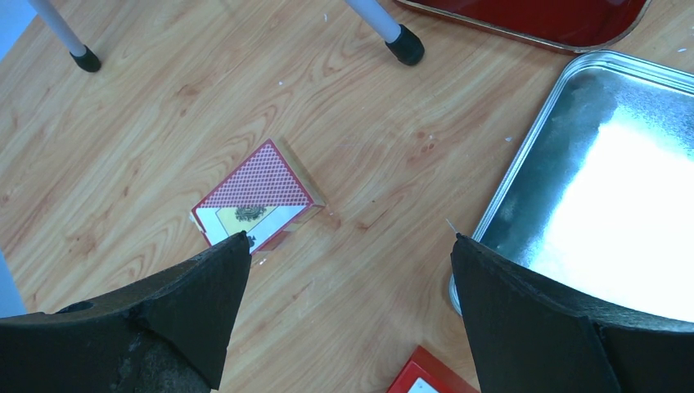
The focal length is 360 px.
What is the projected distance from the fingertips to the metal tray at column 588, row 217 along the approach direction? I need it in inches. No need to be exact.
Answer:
2 in
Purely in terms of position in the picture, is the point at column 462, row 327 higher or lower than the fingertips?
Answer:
Lower
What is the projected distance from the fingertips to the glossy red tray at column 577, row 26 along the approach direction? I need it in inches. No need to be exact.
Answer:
6 in
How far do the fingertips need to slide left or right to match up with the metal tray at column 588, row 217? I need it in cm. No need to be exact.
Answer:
Right: 14 cm
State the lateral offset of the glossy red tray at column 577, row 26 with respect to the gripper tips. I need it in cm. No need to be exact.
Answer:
Right: 14 cm
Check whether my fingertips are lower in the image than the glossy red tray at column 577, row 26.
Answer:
Yes
